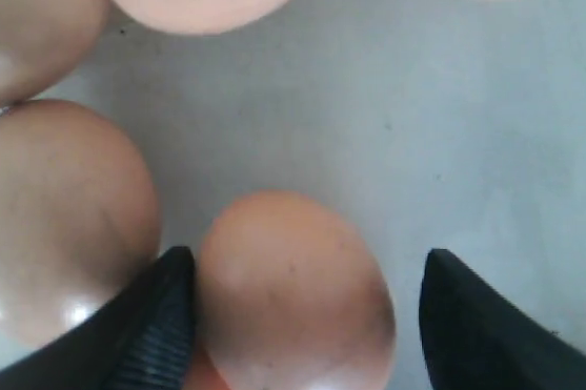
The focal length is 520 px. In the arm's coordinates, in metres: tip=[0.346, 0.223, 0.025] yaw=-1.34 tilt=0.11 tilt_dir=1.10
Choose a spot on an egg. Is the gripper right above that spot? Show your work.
Egg: at (290, 306)
Spot straight below the gripper: (312, 283)
Gap right in the picture ≈ -0.002 m
Gap up in the picture ≈ 0.009 m, ignoring height (the point only appears below the landing spot because of the viewpoint)
Picture right, in the arm's axes = (cos(yaw), sin(yaw)) = (cos(-1.34), sin(-1.34)) = (0.229, -0.973)
Picture up, in the arm's axes = (-sin(yaw), cos(yaw)) = (0.973, 0.229)
Move = gap right × picture right + gap up × picture up = -0.002 × (0.229, -0.973) + 0.009 × (0.973, 0.229) = (0.008, 0.004) m
New position = tip + move = (0.346, 0.223) + (0.008, 0.004) = (0.354, 0.227) m
Length of the move = √(0.008² + 0.004²) = 0.009 m
Lined up (within 0.02 m)? 0.009 < 0.02, so yes
